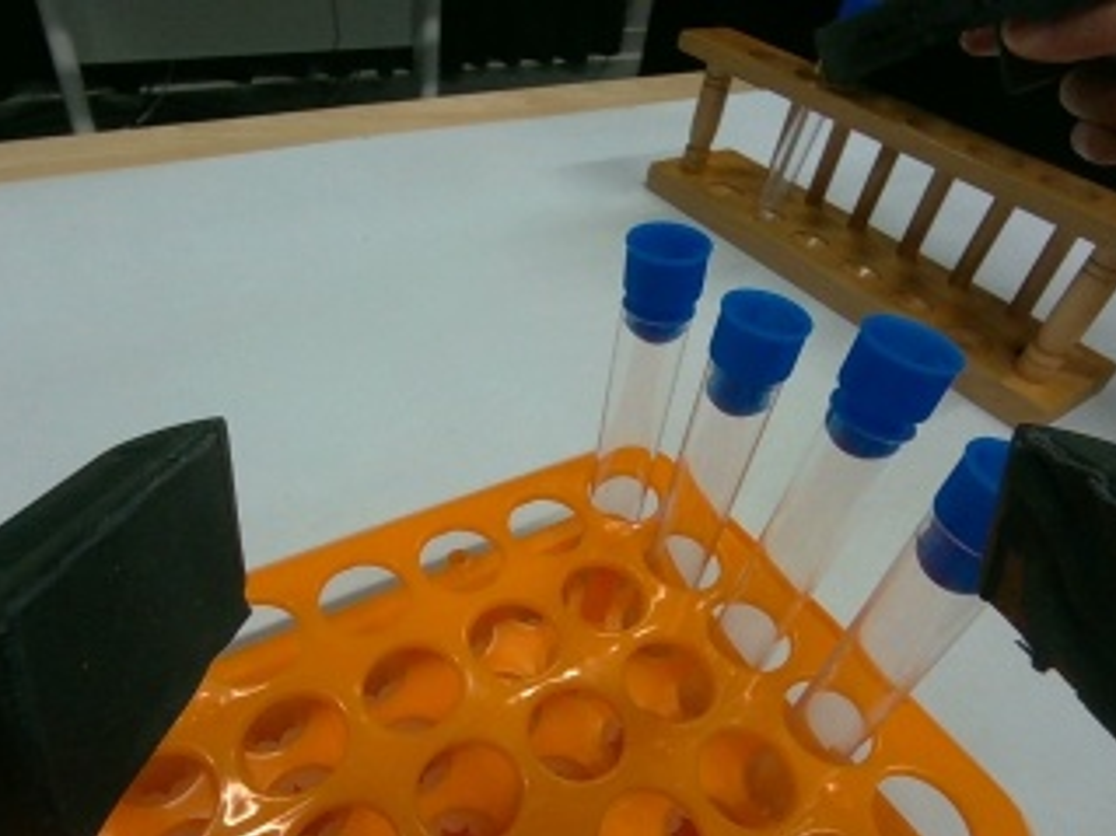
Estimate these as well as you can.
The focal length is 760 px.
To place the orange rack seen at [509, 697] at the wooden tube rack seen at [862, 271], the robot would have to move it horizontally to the right in the image.
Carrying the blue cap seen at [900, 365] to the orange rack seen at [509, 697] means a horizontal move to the left in the frame.
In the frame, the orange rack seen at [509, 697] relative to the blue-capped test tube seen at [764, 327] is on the left.
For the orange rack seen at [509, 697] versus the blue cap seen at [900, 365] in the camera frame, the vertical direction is down.
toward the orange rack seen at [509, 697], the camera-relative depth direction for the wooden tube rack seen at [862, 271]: closer
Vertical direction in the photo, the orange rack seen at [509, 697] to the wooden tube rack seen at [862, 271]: up.
